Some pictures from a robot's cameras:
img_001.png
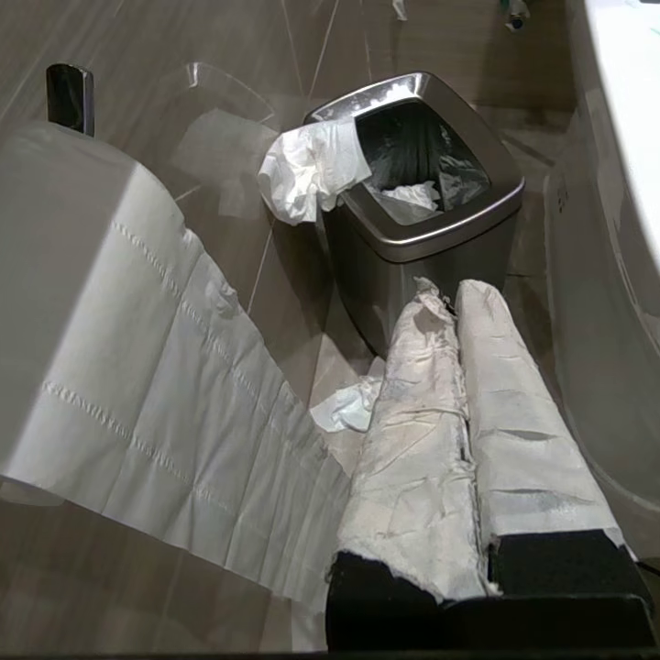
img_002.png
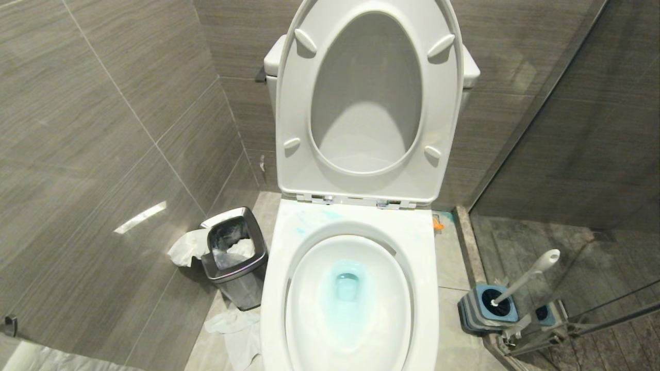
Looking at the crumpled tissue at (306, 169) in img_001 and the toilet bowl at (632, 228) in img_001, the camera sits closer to the toilet bowl.
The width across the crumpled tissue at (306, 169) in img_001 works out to 0.107 meters.
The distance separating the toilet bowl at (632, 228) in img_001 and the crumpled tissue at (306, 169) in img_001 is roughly 0.321 meters.
